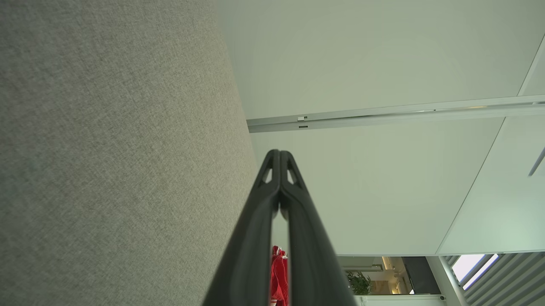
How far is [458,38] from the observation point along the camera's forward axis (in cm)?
56.3

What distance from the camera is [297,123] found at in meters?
0.71

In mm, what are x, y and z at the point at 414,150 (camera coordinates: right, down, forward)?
(507, 11, 732)

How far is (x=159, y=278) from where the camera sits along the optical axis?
166mm

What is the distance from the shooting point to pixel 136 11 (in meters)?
0.15

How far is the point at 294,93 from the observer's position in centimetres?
65.2

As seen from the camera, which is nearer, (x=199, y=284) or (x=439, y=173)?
(x=199, y=284)

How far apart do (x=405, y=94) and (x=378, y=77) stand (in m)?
0.11

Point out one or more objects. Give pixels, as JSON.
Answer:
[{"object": "garment", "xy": [279, 276]}]

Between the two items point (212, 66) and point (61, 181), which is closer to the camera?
point (61, 181)

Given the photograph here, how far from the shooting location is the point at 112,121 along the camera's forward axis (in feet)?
0.43

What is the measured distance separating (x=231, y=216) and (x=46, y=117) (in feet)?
0.79

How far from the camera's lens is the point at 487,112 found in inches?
25.28

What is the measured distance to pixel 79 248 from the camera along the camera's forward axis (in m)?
0.11

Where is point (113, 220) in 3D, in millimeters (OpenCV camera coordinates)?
(-103, 48, 129)

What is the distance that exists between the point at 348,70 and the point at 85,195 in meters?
0.63

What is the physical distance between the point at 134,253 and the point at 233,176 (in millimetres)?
182

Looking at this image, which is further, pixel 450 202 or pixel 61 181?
pixel 450 202
